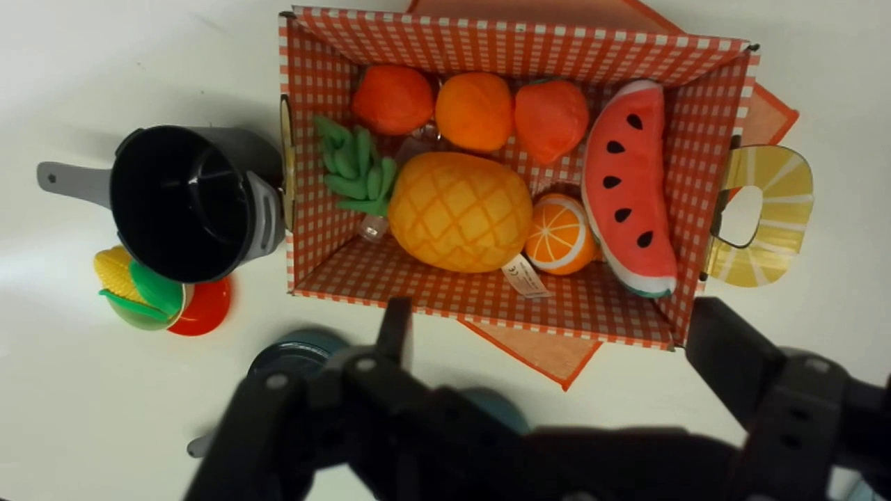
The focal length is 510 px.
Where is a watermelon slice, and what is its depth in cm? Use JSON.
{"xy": [631, 187], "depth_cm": 32.0}
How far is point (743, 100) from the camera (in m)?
0.272
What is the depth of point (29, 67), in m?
0.444
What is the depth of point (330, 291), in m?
0.346
